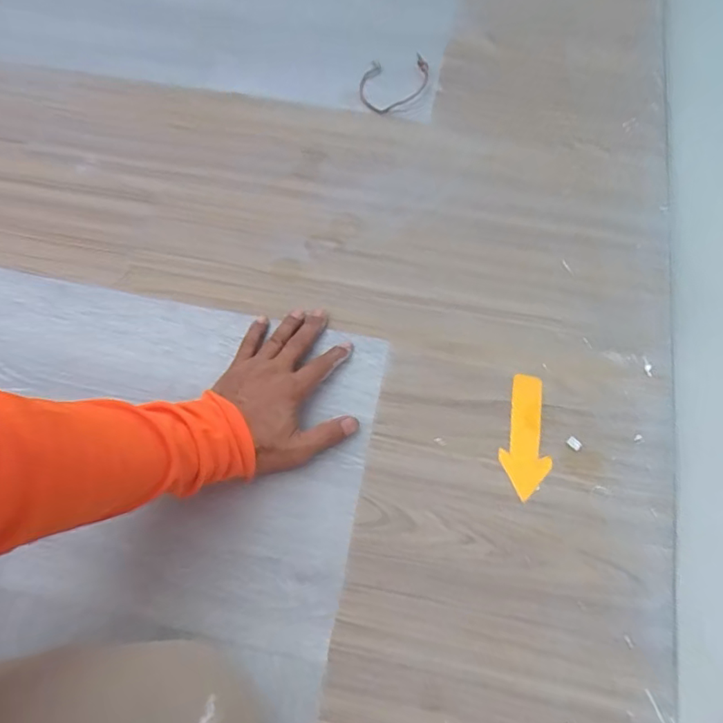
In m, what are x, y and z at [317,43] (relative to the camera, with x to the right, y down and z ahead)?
(-0.064, -0.462, 0.795)

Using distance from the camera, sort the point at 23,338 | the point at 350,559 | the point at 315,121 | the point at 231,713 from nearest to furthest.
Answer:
the point at 231,713
the point at 350,559
the point at 23,338
the point at 315,121

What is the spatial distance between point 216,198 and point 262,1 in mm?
309

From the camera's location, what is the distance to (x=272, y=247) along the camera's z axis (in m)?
0.615

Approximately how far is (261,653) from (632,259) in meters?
0.537

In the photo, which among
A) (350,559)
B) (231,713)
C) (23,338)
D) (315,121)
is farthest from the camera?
(315,121)

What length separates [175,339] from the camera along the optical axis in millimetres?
572

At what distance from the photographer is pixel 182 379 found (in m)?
0.561

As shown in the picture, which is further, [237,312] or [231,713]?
[237,312]

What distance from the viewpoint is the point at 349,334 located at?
1.883ft

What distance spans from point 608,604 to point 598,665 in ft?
0.163

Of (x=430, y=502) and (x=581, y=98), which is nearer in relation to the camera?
(x=430, y=502)

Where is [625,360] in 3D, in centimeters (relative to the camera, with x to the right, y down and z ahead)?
(27.0, -0.1, 56.1)

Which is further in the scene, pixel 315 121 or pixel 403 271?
pixel 315 121

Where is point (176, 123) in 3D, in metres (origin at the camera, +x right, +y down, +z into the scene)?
(-0.230, -0.296, 0.680)

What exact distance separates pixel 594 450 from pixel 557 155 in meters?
0.357

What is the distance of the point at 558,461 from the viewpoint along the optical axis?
52.0 centimetres

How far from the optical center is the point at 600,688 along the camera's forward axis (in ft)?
1.483

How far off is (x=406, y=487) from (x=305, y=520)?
9.9cm

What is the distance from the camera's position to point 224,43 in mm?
755

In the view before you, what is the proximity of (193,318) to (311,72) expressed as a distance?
1.536 ft

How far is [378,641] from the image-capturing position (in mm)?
471

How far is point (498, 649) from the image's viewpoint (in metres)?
0.466
